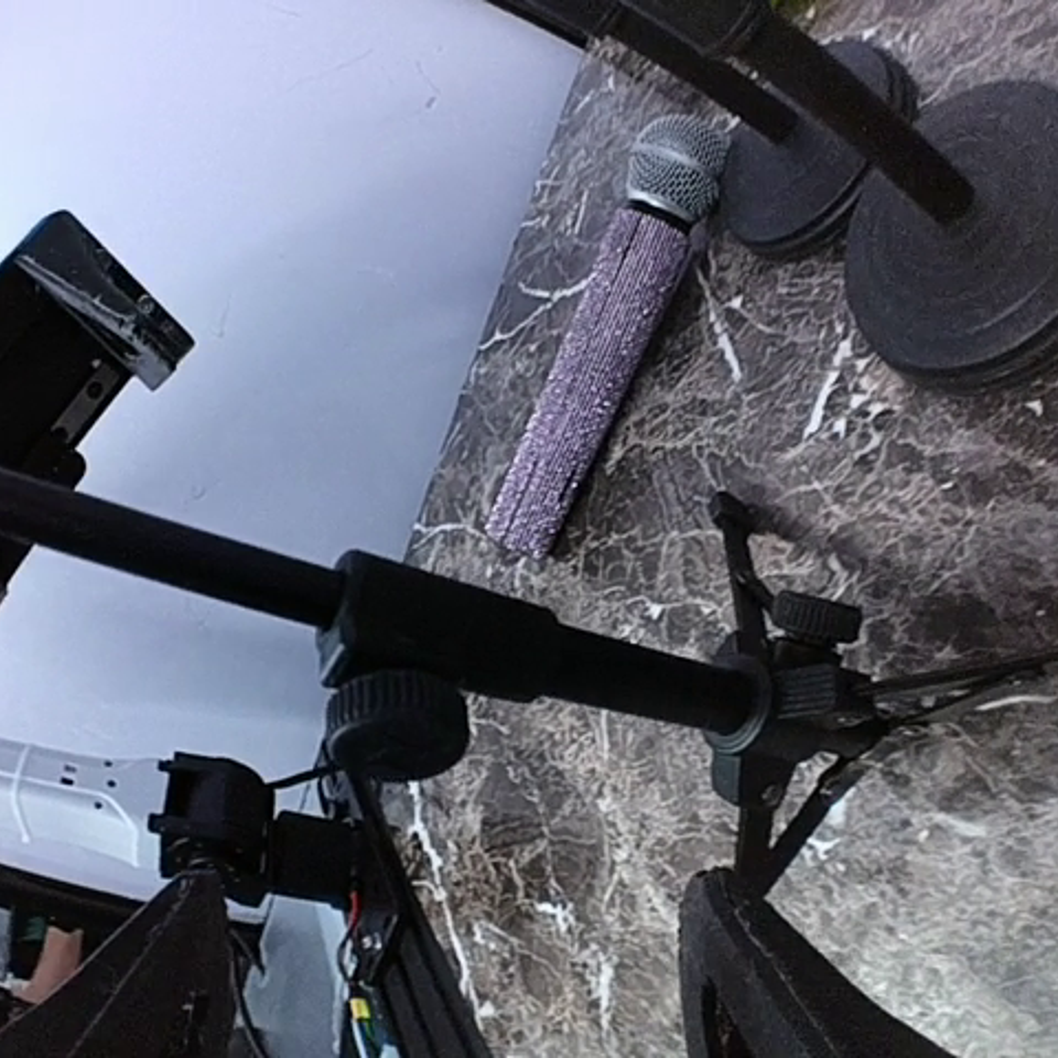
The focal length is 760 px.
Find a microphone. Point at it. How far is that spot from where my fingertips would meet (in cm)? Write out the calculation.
Where the fingertips would meet: pixel (454, 913), depth ≈ 9.4 cm
Microphone: pixel (679, 153), depth ≈ 31.0 cm
Ahead = object depth - fingertip depth = 31.0 - 9.4 = 21.6 cm
Right of the fingertips ≈ 10.6 cm
Down from the fingertips ≈ -22.7 cm
Total distance = √(ahead² + right² + down²) = √(21.6² + 10.6² + (-22.7)²) = 33.1 cm
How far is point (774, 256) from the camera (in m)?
0.28
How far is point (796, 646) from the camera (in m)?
0.15
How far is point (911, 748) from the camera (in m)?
0.17
